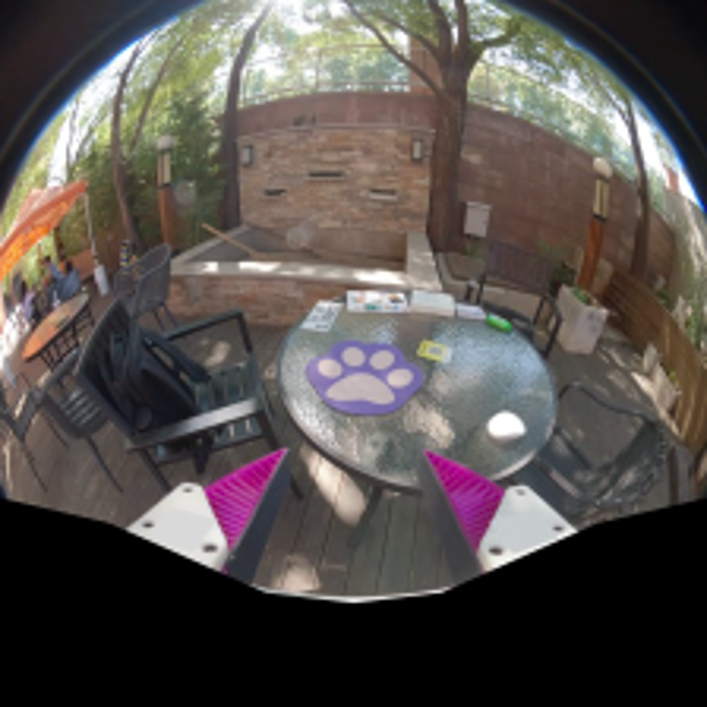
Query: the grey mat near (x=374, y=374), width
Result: approx. 10.3 in
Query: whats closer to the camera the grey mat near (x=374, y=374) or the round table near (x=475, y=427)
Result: the round table
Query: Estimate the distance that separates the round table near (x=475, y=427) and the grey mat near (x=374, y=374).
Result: approx. 10.5 in
